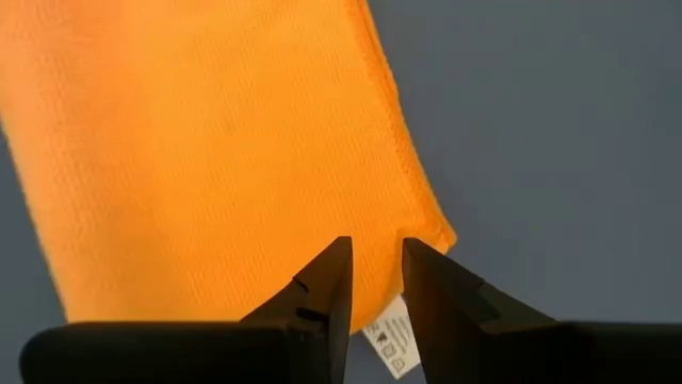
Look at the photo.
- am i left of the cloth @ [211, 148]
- No.
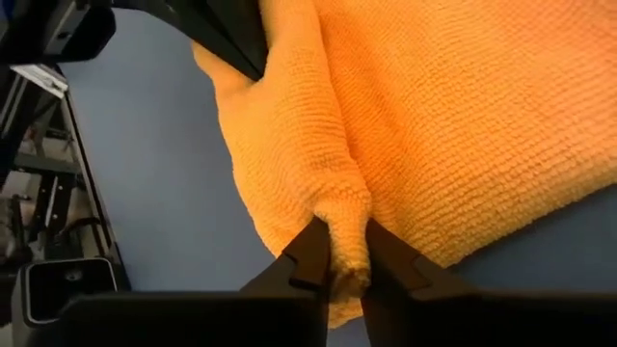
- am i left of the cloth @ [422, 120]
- Yes.
